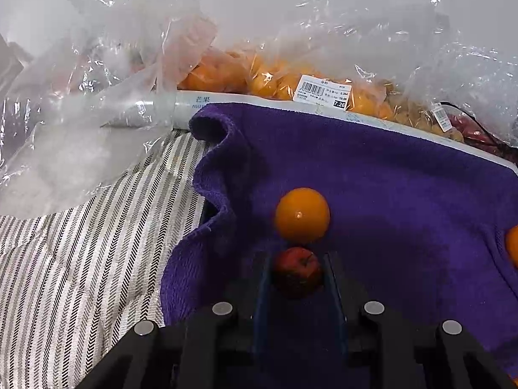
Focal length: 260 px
The direction the purple towel at [421, 213] must move sideways to be horizontally centred in the image is left.
Moving the small orange at [301, 213] over to the purple towel at [421, 213] requires a horizontal shift in the frame to the right.
Horizontal move in the image needed to bring the small red fruit at [297, 270] to the purple towel at [421, 213]: right.
Toward the barcode label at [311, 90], the purple towel at [421, 213] must move in the image in this vertical direction: up.
To place the purple towel at [421, 213] at the barcode label, the robot would have to move it horizontally to the left in the image.
